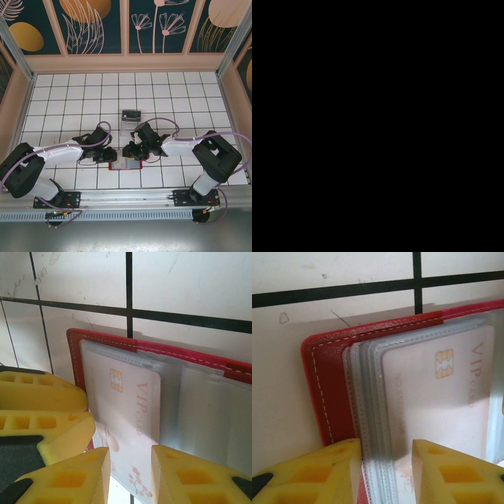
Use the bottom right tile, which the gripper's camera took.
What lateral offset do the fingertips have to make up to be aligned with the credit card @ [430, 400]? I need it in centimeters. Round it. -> 2 to the right
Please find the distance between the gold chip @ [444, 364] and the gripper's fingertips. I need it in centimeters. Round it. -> 4
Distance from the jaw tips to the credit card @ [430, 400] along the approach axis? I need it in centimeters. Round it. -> 1
